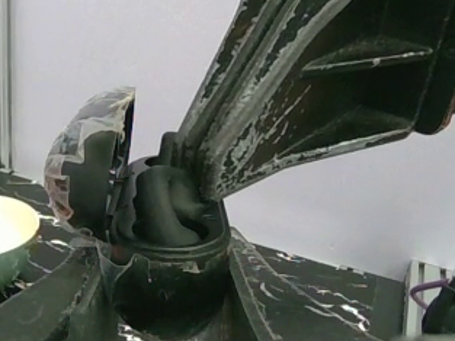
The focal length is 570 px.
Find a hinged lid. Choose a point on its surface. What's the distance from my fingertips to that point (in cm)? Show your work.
Where the fingertips would meet: pixel (166, 241), depth ≈ 14.9 cm
Hinged lid: pixel (89, 155), depth ≈ 10.0 cm
Forward = object depth − fingertip depth = 10.0 − 14.9 = -4.9 cm
Right of the fingertips ≈ -1.3 cm
Down from the fingertips ≈ -2.1 cm
Distance = √(forward² + right² + down²) = √((-4.9)² + (-1.3)² + (-2.1)²) = 5.5 cm
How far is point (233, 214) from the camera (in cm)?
93.5
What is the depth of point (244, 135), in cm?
12.2
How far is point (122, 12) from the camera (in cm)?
88.5
